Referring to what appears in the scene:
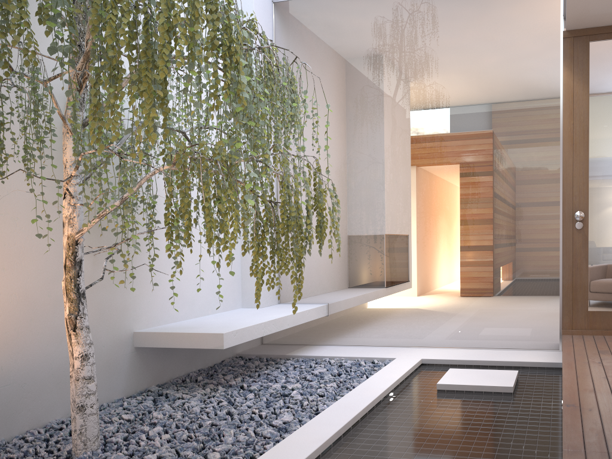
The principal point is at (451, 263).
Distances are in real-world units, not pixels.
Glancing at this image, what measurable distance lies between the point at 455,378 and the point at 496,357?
69 cm

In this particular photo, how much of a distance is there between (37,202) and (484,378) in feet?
9.23

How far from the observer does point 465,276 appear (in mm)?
4312

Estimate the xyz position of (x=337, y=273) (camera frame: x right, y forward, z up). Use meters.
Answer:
(-0.99, 4.57, -0.09)

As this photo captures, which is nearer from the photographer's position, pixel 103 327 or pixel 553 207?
pixel 103 327

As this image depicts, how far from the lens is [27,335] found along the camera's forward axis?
8.79 feet

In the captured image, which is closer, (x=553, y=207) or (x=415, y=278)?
(x=553, y=207)

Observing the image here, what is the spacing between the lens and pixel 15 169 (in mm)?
2616

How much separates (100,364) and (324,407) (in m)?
1.46

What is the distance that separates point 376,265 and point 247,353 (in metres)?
1.34

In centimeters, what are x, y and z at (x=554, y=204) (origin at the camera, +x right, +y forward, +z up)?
(87, 412, 49)

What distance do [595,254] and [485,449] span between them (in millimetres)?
2196

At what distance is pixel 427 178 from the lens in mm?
4349

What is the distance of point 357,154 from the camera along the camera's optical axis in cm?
448

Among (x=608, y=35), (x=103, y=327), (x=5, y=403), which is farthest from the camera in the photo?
(x=608, y=35)

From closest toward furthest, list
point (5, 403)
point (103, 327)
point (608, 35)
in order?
point (5, 403)
point (103, 327)
point (608, 35)

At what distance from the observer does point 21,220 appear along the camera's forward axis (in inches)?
104

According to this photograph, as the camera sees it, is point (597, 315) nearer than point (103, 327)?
No

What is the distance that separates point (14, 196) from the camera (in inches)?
103

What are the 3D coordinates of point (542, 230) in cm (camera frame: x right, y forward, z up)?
(78, 415, 27)

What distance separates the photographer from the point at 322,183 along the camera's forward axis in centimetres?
257

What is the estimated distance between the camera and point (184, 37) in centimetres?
172

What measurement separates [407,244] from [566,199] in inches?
55.2
